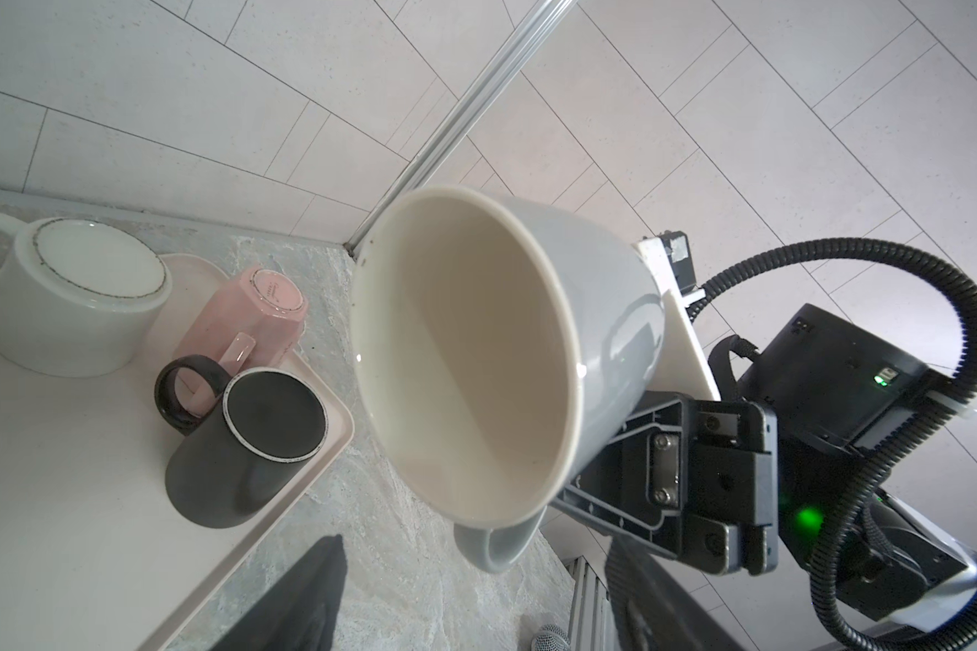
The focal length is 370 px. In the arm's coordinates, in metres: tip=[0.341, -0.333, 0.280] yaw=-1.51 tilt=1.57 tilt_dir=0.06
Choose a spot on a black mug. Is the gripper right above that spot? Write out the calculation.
Black mug: pixel (240, 448)
Going straight down, the gripper lands at: (479, 545)
Error right in the picture: about -0.055 m
Error up in the picture: about 0.125 m
Picture right, in the arm's axes = (cos(yaw), sin(yaw)) = (cos(-1.51), sin(-1.51)) = (0.061, -0.998)
Picture up, in the arm's axes = (-sin(yaw), cos(yaw)) = (0.998, 0.061)
Move = error right * picture right + error up * picture up = -0.055 * (0.061, -0.998) + 0.125 * (0.998, 0.061) = (0.121, 0.063) m
Goal = tip + move = (0.341, -0.333) + (0.121, 0.063) = (0.462, -0.270) m
Length of the move = sqrt(0.121^2 + 0.063^2) = 0.136 m
Lined up (within 0.02 m)? 0.136 >= 0.02, so no
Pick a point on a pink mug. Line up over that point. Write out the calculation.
Pink mug: pixel (251, 312)
Going straight down, the gripper lands at: (479, 545)
Error right in the picture: about -0.112 m
Error up in the picture: about 0.218 m
Picture right, in the arm's axes = (cos(yaw), sin(yaw)) = (cos(-1.51), sin(-1.51)) = (0.061, -0.998)
Picture up, in the arm's axes = (-sin(yaw), cos(yaw)) = (0.998, 0.061)
Move = error right * picture right + error up * picture up = -0.112 * (0.061, -0.998) + 0.218 * (0.998, 0.061) = (0.211, 0.125) m
Goal = tip + move = (0.341, -0.333) + (0.211, 0.125) = (0.552, -0.208) m
Length of the move = sqrt(0.211^2 + 0.125^2) = 0.245 m
Lined up before moving (within 0.02 m)? 0.245 >= 0.02, so no
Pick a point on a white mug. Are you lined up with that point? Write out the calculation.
White mug: pixel (74, 312)
Going straight down, the gripper lands at: (479, 545)
Error right in the picture: about -0.185 m
Error up in the picture: about 0.160 m
Picture right, in the arm's axes = (cos(yaw), sin(yaw)) = (cos(-1.51), sin(-1.51)) = (0.061, -0.998)
Picture up, in the arm's axes = (-sin(yaw), cos(yaw)) = (0.998, 0.061)
Move = error right * picture right + error up * picture up = -0.185 * (0.061, -0.998) + 0.160 * (0.998, 0.061) = (0.148, 0.194) m
Goal = tip + move = (0.341, -0.333) + (0.148, 0.194) = (0.489, -0.139) m
Length of the move = sqrt(0.148^2 + 0.194^2) = 0.244 m
Lined up (within 0.02 m)? 0.244 >= 0.02, so no
